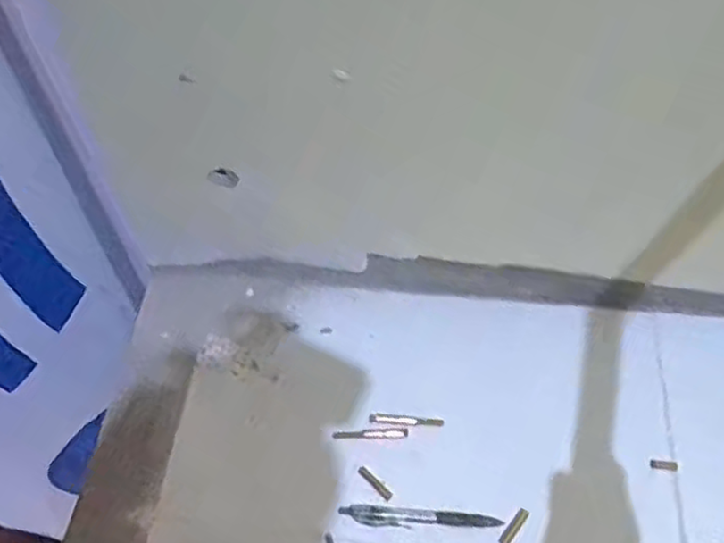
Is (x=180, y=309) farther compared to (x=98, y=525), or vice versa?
(x=180, y=309)

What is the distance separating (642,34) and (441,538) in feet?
1.51

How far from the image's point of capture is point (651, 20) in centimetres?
56.1

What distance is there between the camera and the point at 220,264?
2.267 feet

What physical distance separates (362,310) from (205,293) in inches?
6.42

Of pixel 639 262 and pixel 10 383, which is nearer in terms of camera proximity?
pixel 639 262

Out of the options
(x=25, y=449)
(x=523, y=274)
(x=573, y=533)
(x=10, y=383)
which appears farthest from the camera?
(x=25, y=449)

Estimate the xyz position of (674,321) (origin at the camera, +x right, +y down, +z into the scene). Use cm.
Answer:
(32.2, 5.2, 70.0)

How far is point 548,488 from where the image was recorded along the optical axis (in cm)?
61.3

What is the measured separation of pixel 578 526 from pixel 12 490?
834mm

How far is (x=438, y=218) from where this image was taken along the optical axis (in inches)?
25.83

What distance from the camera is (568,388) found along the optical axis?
66.2cm

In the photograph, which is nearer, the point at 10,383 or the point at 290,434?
the point at 290,434

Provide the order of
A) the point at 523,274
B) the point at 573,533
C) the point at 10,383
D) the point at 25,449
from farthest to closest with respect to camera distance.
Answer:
1. the point at 25,449
2. the point at 10,383
3. the point at 523,274
4. the point at 573,533

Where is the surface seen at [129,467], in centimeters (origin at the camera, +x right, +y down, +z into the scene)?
(-21.2, 17.9, 61.5)

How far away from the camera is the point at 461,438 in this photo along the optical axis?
635mm

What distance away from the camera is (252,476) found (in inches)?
26.66

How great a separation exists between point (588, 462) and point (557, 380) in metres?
0.08

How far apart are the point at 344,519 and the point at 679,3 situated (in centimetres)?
51.2

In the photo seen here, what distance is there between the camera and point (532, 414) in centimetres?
65.3

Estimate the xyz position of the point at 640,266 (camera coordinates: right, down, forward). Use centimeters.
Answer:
(26.2, -0.5, 63.8)

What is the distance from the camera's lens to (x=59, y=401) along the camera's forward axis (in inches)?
39.78

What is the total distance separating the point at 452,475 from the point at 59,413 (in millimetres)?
671
